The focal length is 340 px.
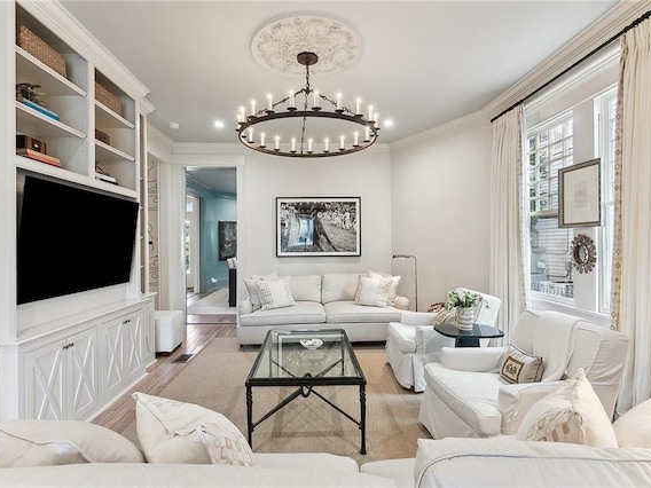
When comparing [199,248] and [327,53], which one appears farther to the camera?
[199,248]

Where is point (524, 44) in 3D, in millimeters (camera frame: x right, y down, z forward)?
(1606, -1619, 2787)

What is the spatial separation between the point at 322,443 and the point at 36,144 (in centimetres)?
287

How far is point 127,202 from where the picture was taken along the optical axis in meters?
3.20

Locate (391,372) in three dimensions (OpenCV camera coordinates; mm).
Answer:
(702, 1385, 3654)

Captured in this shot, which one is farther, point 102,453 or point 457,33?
point 457,33

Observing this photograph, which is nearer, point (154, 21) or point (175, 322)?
point (154, 21)

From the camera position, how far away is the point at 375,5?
7.49ft

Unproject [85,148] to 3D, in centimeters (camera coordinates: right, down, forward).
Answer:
(-194, -77, 268)

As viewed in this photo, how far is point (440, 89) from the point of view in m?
3.63

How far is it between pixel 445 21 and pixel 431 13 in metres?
0.16

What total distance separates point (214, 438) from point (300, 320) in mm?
3553

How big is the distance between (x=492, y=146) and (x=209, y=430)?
4.18 metres

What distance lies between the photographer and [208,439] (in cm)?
93

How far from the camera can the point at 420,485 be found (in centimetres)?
72

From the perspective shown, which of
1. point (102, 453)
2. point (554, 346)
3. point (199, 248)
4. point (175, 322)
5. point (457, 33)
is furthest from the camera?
point (199, 248)

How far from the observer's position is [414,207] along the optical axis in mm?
5268

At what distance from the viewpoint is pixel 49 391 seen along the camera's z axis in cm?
221

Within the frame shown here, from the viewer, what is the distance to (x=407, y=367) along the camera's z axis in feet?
10.5

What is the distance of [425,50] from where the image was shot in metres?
2.84

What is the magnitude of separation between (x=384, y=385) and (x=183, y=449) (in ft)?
8.95

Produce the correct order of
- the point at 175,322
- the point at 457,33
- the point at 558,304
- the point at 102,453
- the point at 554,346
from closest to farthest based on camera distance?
the point at 102,453
the point at 554,346
the point at 457,33
the point at 558,304
the point at 175,322

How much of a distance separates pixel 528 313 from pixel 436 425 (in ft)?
3.46
